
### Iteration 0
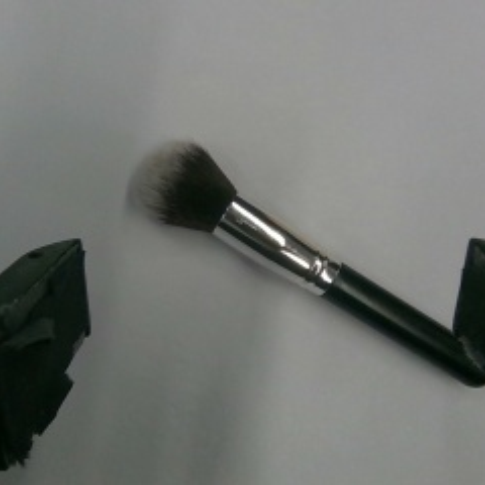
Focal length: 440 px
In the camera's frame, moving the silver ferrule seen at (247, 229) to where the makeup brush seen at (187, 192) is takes 23 millimeters to the left, 14 millimeters up and 5 millimeters back.

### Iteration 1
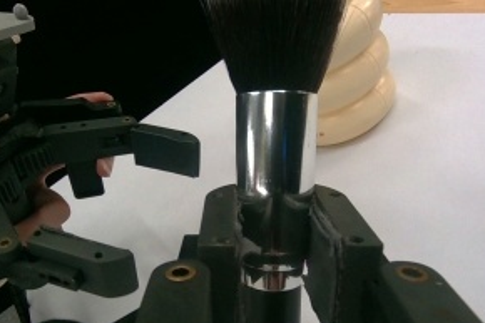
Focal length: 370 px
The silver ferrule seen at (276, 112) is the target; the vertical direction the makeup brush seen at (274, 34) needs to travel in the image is down.
